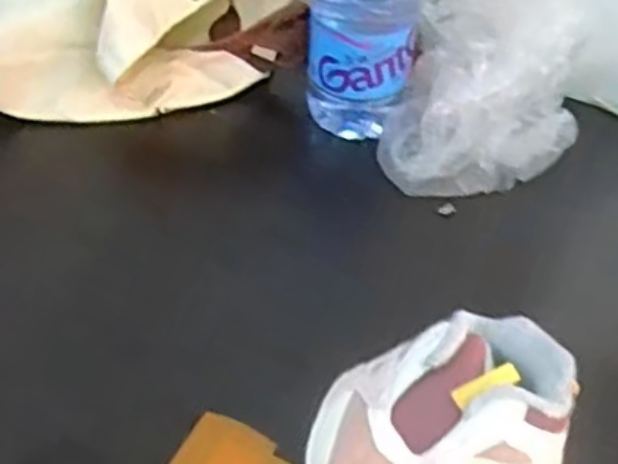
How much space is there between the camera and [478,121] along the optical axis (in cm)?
59.5

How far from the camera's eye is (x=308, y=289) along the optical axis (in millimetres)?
725

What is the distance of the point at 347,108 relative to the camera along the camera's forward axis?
643 mm

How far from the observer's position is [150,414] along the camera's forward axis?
67.2 centimetres

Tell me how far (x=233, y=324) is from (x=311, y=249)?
0.294 ft

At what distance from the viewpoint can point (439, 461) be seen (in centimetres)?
39.3

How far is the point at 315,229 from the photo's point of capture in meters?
0.72

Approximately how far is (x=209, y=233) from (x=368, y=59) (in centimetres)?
19.3

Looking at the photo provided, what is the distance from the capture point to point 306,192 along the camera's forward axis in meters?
0.71

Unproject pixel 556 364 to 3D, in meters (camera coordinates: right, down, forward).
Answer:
(0.117, 0.063, 0.406)

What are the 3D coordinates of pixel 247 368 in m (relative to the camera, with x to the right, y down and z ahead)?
(-0.050, 0.114, 0.709)

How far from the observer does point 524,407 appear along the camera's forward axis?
15.31 inches

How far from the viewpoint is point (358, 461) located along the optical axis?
15.76 inches

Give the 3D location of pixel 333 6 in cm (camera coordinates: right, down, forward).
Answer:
(1.6, -14.2, 57.6)
